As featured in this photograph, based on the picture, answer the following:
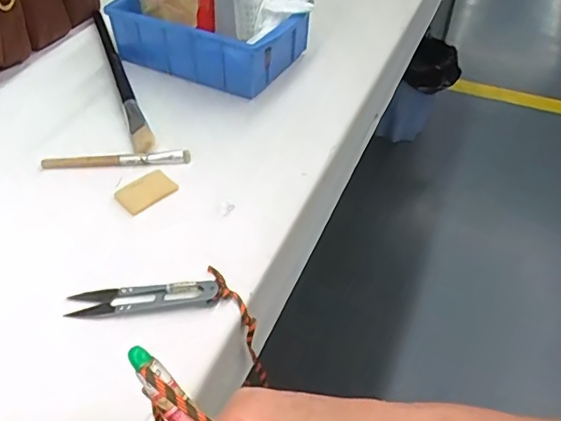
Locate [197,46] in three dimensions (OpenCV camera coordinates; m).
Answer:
(-0.086, -0.169, 0.546)

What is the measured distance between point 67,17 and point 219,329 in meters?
0.483

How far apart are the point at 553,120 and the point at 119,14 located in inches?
77.83

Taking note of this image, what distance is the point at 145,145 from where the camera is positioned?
0.479 metres

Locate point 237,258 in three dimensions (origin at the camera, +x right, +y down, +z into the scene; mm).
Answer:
(-49, 54, 604)

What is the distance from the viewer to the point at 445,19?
1731 mm

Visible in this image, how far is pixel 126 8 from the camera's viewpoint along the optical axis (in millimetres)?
578

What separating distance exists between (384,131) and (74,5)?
1.283m

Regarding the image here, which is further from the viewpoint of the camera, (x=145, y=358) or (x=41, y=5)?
(x=41, y=5)

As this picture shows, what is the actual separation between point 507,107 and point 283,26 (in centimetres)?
179.3

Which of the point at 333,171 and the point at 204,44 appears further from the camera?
the point at 333,171

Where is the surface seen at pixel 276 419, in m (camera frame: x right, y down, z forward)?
(-0.002, 0.096, 0.248)

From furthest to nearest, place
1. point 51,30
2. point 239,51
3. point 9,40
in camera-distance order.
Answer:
point 51,30 → point 9,40 → point 239,51

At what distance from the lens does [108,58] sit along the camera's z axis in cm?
61.0

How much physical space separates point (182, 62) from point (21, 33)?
18.7 cm

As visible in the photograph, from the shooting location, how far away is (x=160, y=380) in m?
0.238

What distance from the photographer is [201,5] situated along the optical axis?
1.945 feet

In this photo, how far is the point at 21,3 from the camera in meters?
0.570

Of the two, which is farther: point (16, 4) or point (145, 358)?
point (16, 4)

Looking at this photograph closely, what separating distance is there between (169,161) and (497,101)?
1.915 meters

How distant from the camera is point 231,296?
369 millimetres

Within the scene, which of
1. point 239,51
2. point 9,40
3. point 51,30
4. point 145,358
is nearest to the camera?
point 145,358

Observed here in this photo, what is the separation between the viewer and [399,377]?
6.901 ft
